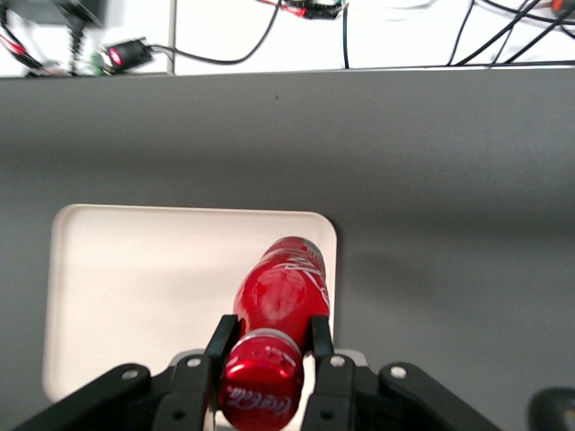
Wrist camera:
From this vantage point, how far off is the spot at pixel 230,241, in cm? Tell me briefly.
The z-distance from the camera to the spot at pixel 230,241 is 44.0 centimetres.

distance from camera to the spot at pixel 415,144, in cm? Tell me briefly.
From where the picture was taken, the spot at pixel 415,144 is about 41.7 centimetres away.

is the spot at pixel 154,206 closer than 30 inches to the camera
Yes

